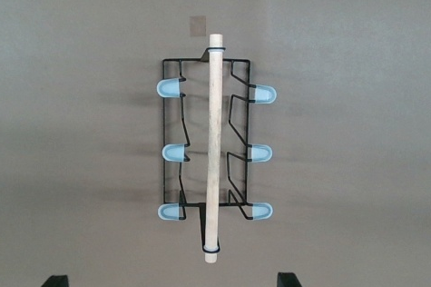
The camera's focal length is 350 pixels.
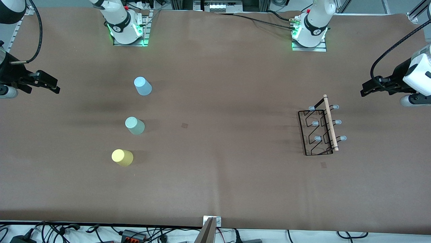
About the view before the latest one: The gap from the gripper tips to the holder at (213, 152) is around 21.4 cm.
